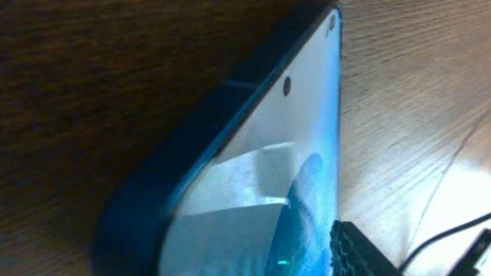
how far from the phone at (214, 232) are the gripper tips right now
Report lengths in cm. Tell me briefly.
The gap between the jaw tips and the phone at (214, 232) is about 3.2 cm.
